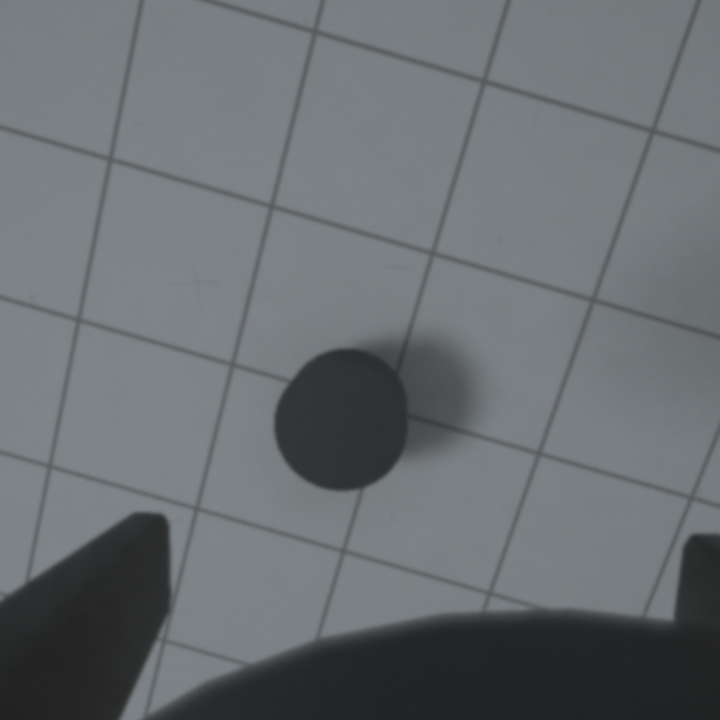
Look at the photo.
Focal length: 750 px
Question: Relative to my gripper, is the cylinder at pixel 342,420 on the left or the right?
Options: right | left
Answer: left

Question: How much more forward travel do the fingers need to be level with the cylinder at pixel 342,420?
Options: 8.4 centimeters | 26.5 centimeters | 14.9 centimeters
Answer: 8.4 centimeters

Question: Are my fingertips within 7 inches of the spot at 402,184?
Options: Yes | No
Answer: Yes

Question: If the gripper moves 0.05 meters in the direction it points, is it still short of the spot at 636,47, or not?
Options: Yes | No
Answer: Yes

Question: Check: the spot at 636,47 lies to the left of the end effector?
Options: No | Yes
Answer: No

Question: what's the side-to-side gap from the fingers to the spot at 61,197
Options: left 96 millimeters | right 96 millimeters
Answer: left 96 millimeters

